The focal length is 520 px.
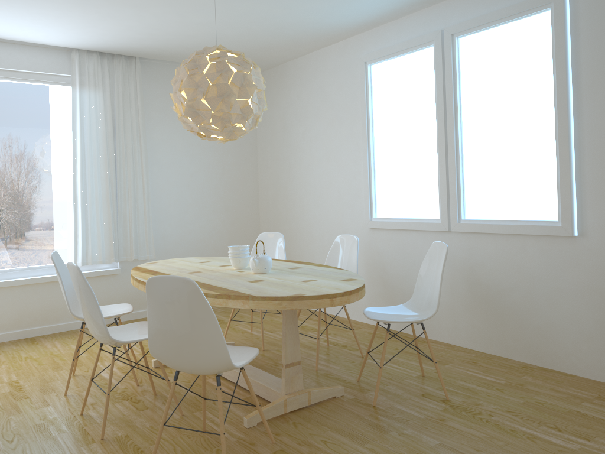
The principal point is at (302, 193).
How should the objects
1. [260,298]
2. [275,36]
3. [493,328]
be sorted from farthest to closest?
[275,36] > [493,328] > [260,298]

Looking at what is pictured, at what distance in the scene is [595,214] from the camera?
3242 mm

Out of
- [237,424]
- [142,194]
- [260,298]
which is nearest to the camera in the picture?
[260,298]

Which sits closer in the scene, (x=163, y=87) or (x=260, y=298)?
(x=260, y=298)

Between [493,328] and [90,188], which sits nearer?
[493,328]

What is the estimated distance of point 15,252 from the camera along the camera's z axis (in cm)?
484

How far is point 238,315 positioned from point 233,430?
2.69 meters

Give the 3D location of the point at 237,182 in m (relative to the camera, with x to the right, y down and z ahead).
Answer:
(-0.77, -0.14, 6.17)

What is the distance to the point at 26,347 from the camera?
14.6ft

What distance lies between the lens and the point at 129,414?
2991 millimetres

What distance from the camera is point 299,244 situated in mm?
5707

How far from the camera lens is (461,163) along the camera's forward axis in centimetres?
402

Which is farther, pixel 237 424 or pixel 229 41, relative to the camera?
pixel 229 41

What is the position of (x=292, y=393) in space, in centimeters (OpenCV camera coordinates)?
(-6, 113, 297)

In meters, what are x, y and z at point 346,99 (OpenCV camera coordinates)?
(0.42, -0.92, 5.05)

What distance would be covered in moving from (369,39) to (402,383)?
299 cm

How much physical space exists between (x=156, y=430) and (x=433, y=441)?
1430 millimetres

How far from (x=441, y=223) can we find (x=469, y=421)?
5.54ft

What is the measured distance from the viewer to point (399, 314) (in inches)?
130

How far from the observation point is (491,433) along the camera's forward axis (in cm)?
261

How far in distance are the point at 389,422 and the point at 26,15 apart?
3928 mm

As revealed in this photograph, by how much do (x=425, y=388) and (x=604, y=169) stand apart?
5.68 feet

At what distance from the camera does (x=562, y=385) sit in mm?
3207
